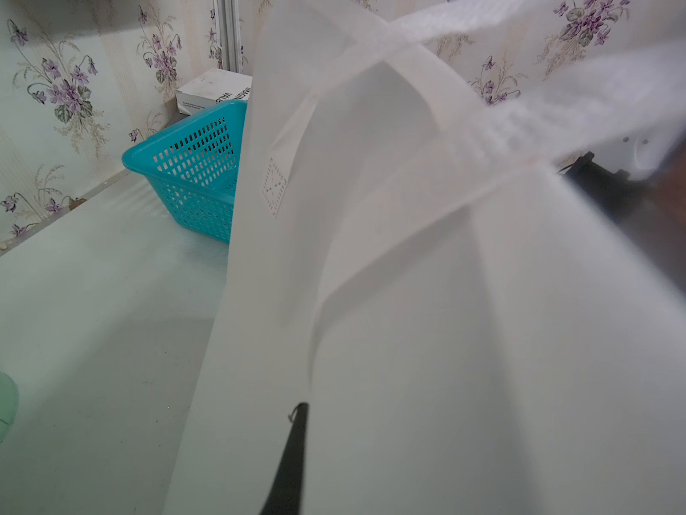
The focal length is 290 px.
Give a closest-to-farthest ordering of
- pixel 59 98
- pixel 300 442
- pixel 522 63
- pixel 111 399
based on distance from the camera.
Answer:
pixel 300 442
pixel 111 399
pixel 59 98
pixel 522 63

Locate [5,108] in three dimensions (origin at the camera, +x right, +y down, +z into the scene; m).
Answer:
(-0.435, -0.180, 0.335)

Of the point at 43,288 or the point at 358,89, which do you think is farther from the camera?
the point at 43,288

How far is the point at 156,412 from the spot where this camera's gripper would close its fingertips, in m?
0.244

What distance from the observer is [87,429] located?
0.235m

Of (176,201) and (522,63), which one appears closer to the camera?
(176,201)

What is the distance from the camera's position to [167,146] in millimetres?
386

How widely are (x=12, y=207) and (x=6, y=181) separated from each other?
0.034 m

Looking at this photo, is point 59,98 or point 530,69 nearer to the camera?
point 59,98

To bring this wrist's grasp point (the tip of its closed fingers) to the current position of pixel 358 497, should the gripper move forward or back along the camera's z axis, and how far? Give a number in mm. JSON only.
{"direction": "back", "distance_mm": 37}

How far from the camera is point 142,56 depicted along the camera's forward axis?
510mm

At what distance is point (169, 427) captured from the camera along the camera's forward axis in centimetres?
24.9

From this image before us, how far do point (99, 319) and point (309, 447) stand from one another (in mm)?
349

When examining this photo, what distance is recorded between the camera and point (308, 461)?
68 mm

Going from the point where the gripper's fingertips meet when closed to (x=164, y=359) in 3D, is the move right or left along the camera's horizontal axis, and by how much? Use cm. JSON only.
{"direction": "left", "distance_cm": 17.8}

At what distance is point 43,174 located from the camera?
39.1cm

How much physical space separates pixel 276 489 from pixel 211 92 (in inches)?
26.61

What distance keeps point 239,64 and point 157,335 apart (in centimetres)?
73.2

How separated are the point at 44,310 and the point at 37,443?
13.8 centimetres

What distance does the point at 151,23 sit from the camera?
51.2 centimetres

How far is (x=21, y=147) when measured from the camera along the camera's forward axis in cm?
35.9

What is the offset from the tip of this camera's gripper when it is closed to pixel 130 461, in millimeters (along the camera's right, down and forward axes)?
(-170, 109, 132)

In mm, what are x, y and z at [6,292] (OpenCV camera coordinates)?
(-385, 37, 300)

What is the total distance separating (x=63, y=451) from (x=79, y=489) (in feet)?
0.114

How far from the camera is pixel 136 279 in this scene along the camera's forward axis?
0.342 m

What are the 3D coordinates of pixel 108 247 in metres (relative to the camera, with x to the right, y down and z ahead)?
(-0.319, -0.012, 0.366)

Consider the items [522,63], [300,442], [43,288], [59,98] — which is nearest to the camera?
[300,442]
